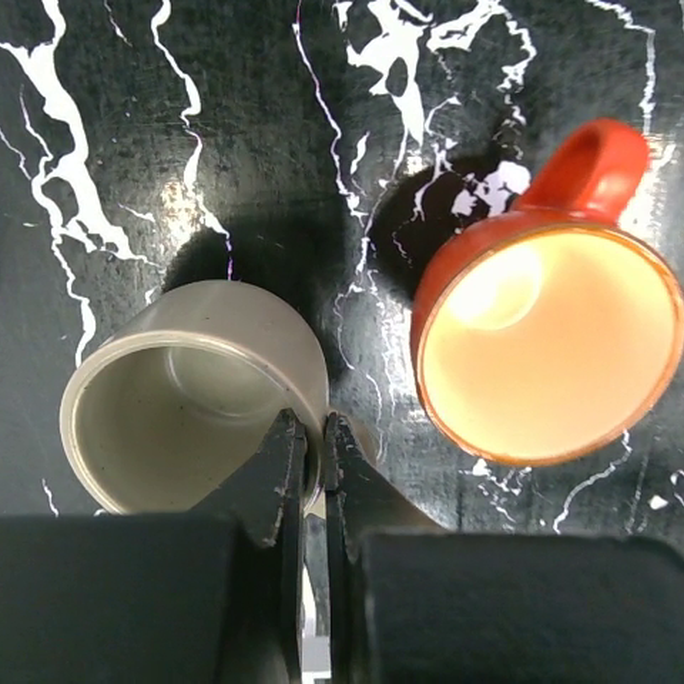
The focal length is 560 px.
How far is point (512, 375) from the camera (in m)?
0.151
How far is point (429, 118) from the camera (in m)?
0.160
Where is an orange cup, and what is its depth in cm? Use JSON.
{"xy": [547, 324], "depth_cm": 15.7}
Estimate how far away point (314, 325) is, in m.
0.188
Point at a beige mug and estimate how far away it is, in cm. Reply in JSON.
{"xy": [174, 402], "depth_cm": 17.6}
